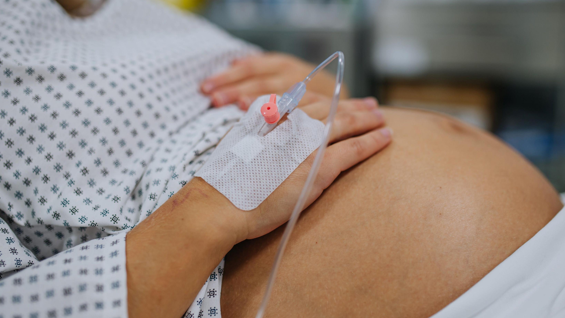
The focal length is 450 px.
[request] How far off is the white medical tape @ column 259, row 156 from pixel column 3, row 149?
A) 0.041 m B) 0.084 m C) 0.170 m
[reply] C)
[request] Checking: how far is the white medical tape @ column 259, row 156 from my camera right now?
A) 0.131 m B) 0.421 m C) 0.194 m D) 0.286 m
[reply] D)
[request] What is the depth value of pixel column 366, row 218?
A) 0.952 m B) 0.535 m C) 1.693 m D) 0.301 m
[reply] D)
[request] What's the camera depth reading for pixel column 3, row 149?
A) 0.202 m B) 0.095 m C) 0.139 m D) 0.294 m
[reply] D)
